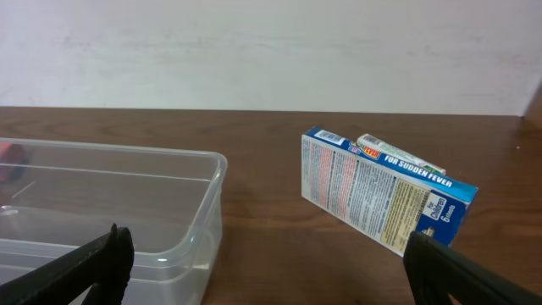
Operator: The container at <78, 186>: still ahead of the fingertips after they advance 0.44 meters in the direction they face? Return a boolean.
Robot: false
Operator: hmm, the container at <78, 186>... left of my hand or right?
Robot: left
